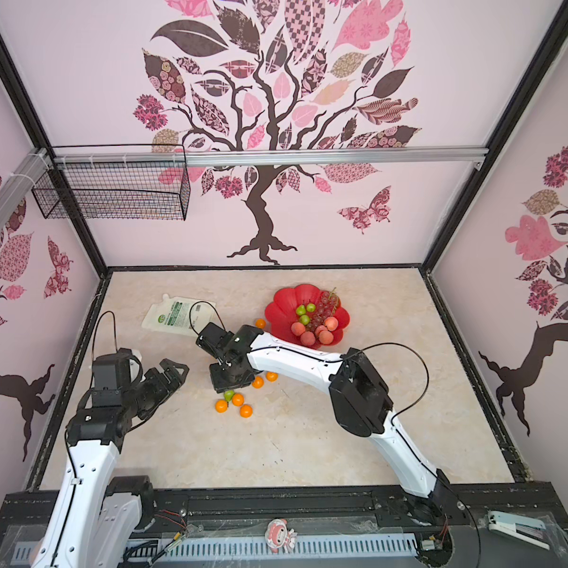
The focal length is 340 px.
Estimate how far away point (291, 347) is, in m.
0.631
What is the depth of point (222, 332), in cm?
75.1
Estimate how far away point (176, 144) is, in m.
0.925
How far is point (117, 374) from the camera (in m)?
0.596
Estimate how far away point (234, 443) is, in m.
0.854
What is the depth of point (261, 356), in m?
0.641
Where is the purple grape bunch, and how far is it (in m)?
(329, 302), 1.058 m
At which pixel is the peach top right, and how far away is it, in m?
(331, 323), 1.028 m
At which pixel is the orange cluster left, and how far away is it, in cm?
(221, 406), 89.1 cm
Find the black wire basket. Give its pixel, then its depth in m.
(78, 181), 0.955 m
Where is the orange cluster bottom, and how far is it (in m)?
(245, 410), 0.884 m
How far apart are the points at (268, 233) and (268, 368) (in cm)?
63.3
